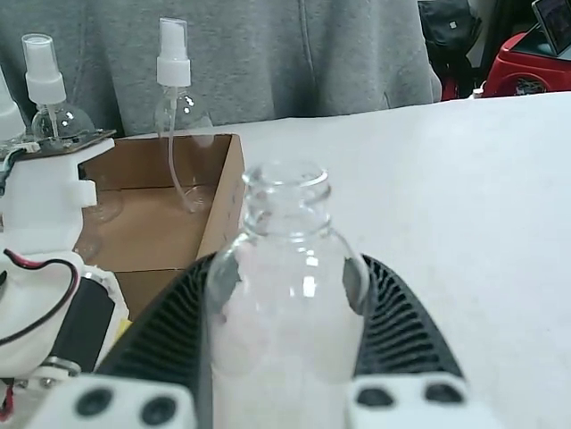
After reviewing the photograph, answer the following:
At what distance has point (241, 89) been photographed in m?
0.438

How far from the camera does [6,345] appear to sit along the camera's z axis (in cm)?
12.9

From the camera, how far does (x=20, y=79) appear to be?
443 mm

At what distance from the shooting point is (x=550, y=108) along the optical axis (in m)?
0.464

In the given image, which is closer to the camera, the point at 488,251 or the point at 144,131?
the point at 488,251

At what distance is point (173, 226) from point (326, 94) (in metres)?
0.245

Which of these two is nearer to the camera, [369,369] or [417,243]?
[369,369]

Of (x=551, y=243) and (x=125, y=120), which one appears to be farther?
(x=125, y=120)

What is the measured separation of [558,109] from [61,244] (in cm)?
51.4

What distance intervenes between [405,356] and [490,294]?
205 millimetres

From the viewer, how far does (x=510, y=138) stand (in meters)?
0.416

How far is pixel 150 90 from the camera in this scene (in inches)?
16.66

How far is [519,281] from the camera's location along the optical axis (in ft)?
0.893

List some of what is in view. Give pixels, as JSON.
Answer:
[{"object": "clear bottle", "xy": [288, 223]}, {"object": "capped bottle", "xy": [172, 124]}]

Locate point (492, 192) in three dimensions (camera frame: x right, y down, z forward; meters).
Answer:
(0.171, -0.019, 0.347)

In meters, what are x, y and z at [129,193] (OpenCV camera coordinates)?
(-0.151, -0.020, 0.372)

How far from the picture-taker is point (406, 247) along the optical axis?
0.988 ft

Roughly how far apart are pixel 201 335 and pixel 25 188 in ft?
0.387
